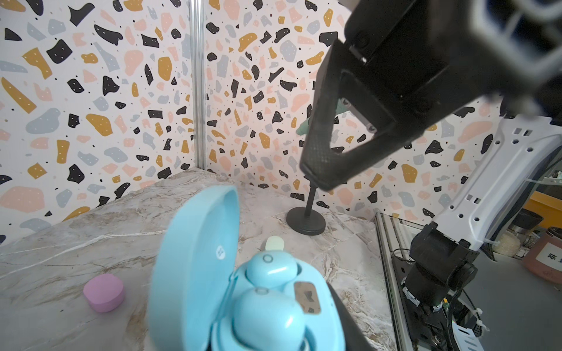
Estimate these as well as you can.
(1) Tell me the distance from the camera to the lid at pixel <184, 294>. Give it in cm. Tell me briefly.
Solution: That's 4.1 cm.
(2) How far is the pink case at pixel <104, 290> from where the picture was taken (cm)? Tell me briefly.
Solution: Around 29.9 cm.
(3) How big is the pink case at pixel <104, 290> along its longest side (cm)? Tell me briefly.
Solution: I make the pink case at pixel <104, 290> about 6.0 cm.
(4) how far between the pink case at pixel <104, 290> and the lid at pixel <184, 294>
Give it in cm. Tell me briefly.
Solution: Somewhere around 37.8 cm.
